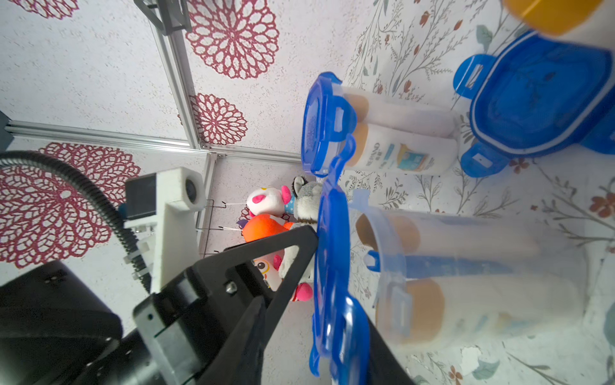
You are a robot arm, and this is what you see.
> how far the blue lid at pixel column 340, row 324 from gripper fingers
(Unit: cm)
I estimate 2.3 centimetres.
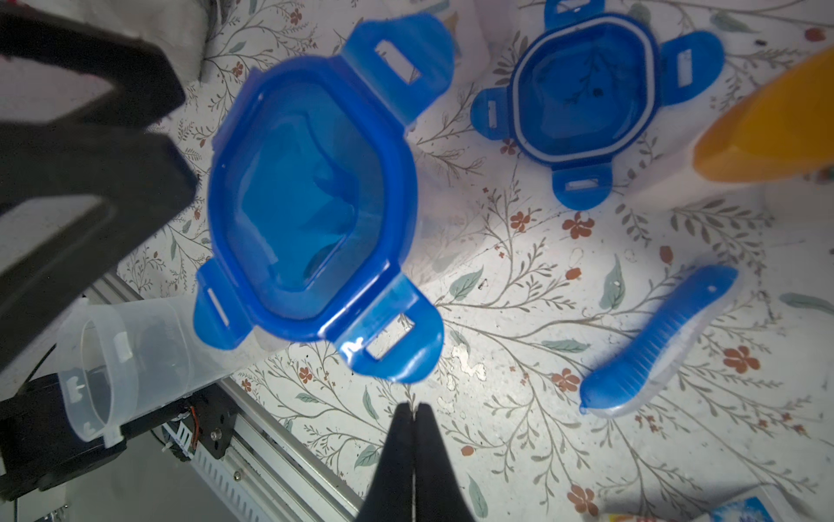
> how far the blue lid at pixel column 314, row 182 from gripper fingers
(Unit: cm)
I estimate 7.9 centimetres.
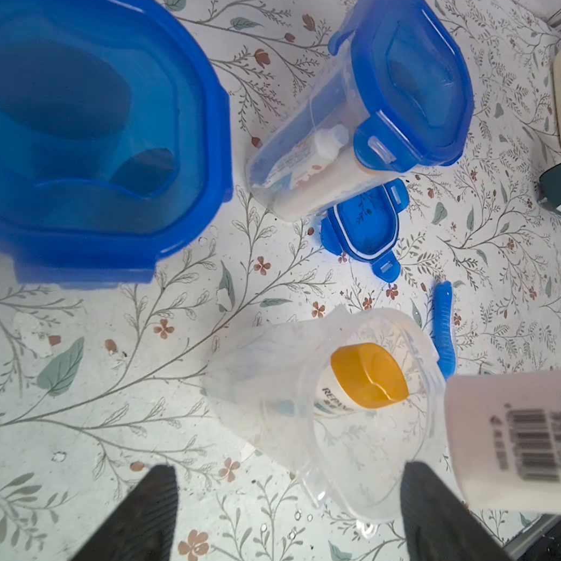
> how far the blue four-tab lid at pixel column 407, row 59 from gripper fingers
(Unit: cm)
I estimate 18.8 centimetres.
